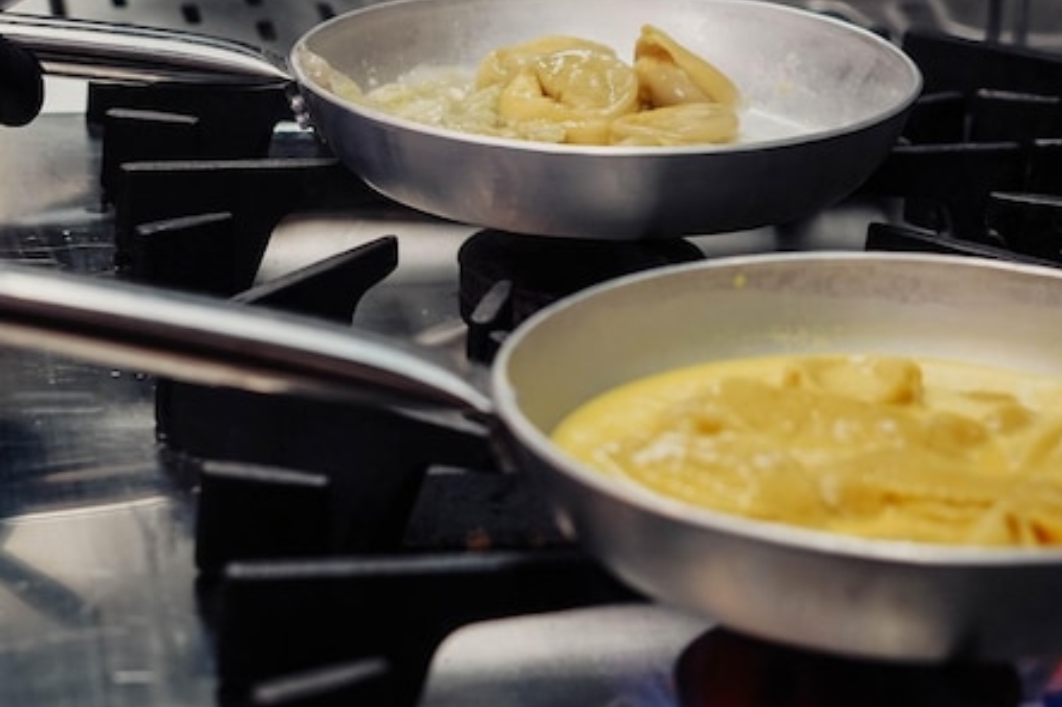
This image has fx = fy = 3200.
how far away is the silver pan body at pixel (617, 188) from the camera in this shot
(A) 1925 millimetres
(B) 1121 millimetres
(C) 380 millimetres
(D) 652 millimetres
B
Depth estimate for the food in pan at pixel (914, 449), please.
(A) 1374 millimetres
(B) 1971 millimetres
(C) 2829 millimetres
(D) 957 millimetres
D
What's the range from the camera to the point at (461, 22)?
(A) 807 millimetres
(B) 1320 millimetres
B
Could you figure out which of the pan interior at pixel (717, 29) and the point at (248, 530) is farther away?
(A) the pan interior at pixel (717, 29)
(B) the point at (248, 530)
A
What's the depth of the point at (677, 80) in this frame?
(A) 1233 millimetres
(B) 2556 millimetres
A
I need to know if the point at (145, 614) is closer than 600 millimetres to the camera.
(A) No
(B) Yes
A
